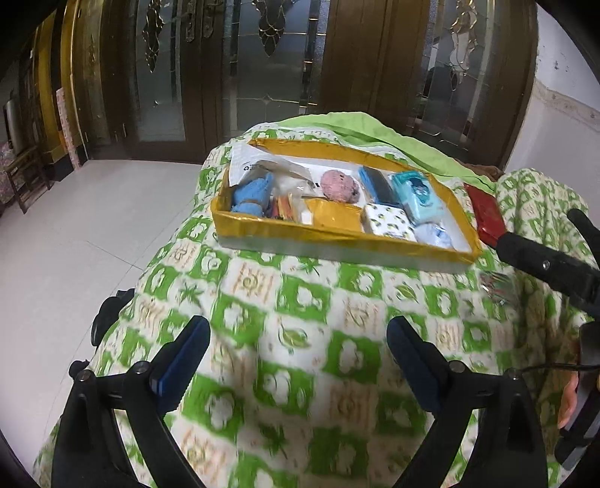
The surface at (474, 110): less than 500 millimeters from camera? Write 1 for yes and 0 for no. 0
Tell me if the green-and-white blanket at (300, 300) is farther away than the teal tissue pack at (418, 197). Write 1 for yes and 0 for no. 0
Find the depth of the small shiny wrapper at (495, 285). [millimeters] ~215 millimeters
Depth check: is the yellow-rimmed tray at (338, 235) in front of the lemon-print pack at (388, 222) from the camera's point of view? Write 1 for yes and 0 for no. 1
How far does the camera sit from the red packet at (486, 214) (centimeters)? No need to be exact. ~30 centimeters
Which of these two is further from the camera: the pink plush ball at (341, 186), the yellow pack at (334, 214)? the pink plush ball
